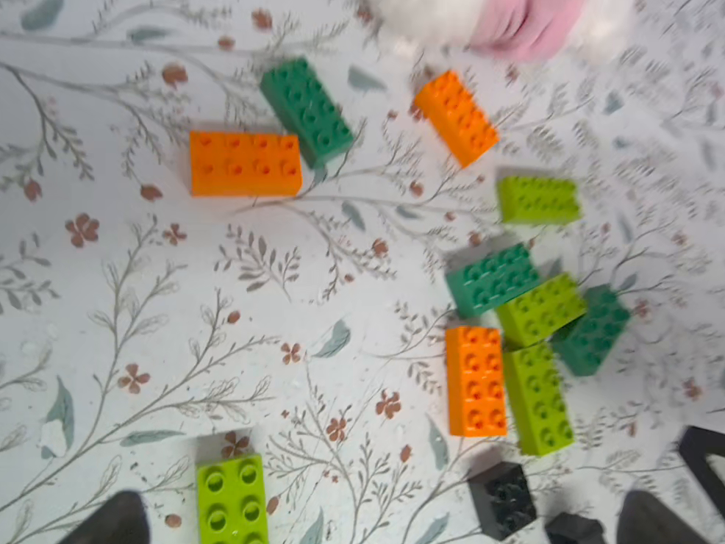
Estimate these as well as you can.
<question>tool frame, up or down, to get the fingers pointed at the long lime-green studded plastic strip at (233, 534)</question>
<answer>Down</answer>
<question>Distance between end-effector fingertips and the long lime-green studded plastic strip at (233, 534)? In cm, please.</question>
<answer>About 18.3 centimeters</answer>
